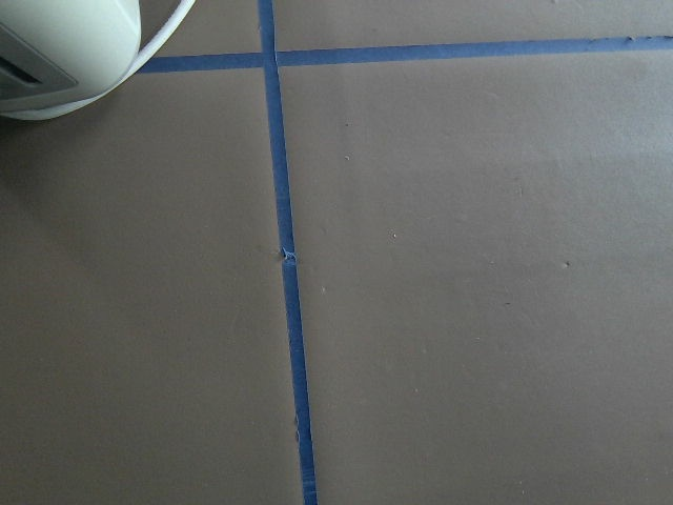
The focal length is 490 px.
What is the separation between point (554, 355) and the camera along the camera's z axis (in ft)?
1.21

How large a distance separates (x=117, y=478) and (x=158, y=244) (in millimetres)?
164

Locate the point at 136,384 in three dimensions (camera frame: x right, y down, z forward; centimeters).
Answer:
(-13.7, 8.8, 33.4)

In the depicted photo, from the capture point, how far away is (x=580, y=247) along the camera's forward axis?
0.36 metres

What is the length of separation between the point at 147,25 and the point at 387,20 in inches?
6.31

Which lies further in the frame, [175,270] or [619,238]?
[619,238]

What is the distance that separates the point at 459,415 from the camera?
0.36m

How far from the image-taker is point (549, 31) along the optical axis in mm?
352

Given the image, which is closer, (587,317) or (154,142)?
(154,142)

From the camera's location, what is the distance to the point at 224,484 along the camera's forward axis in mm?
344

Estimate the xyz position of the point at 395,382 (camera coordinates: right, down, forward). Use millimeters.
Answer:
(43, 92, 355)

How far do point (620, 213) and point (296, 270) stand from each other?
0.25 metres

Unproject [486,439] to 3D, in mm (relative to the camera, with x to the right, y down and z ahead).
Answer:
(112, 138, 366)

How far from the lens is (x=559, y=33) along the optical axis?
1.157 ft

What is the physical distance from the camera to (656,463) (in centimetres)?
38.4

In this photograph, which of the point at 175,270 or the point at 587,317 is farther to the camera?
the point at 587,317

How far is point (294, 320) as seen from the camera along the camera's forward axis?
1.130 ft

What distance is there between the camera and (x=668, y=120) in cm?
36.7

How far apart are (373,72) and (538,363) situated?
245mm

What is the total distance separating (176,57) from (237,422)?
252 mm

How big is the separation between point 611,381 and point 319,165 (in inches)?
10.89
